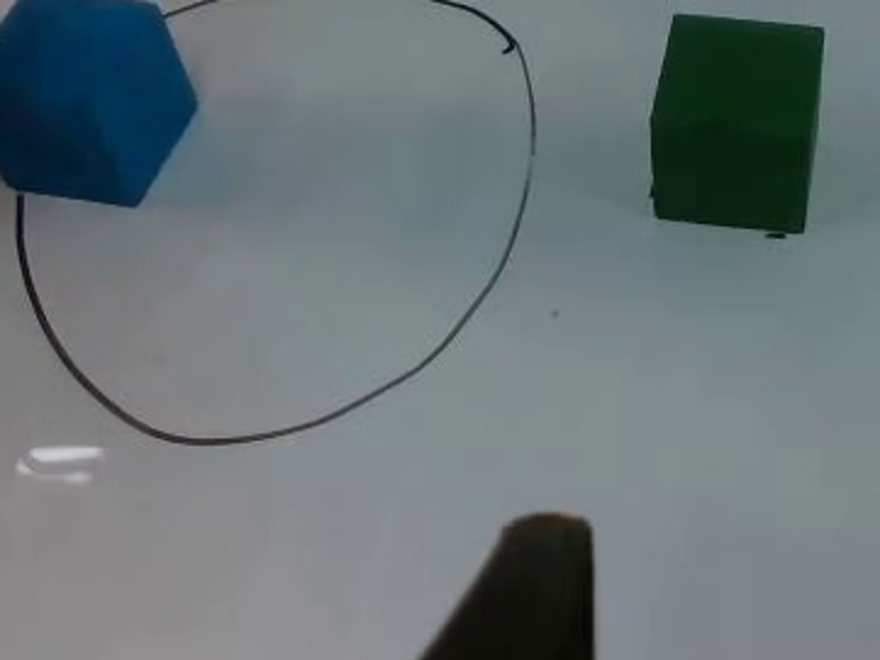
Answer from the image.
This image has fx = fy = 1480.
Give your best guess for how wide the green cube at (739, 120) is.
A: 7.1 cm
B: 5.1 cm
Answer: B: 5.1 cm
